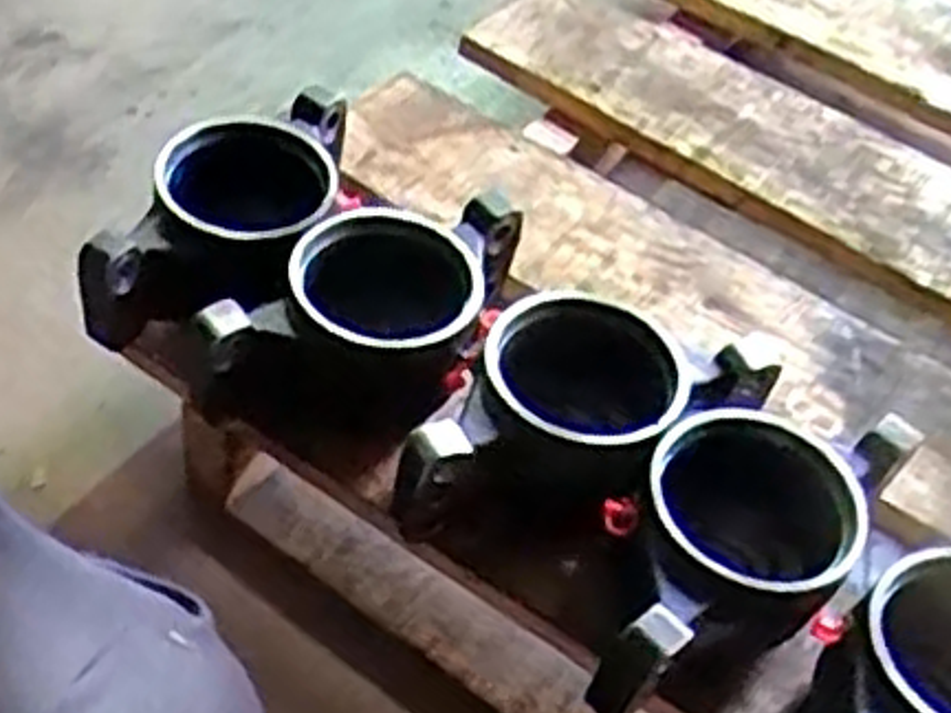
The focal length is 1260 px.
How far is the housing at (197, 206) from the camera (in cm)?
80.6
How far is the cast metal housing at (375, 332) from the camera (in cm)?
77.9
